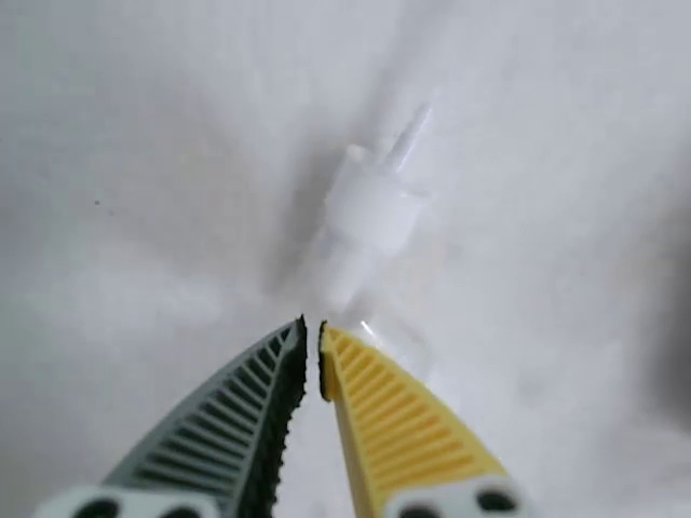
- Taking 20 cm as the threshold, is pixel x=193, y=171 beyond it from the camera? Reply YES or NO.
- NO
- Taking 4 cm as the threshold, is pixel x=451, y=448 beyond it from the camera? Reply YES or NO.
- YES
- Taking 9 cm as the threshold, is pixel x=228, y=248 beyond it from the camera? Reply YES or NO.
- YES
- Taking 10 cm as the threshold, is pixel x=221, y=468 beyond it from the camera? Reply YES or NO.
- NO
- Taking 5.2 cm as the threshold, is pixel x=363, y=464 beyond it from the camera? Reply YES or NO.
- YES
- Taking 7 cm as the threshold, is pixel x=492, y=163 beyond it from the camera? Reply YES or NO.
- YES
